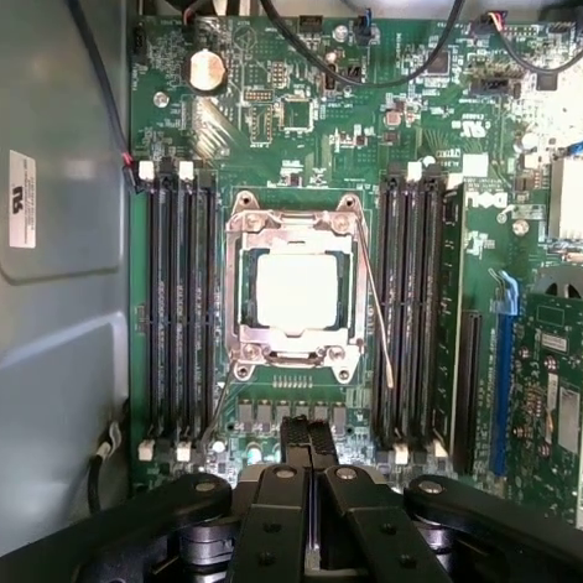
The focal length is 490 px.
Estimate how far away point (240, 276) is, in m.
0.261
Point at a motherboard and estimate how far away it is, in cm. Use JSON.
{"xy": [417, 266], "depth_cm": 26.0}
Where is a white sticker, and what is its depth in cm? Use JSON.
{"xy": [21, 165], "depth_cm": 15.6}
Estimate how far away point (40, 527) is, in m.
0.185
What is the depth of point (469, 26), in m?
0.253
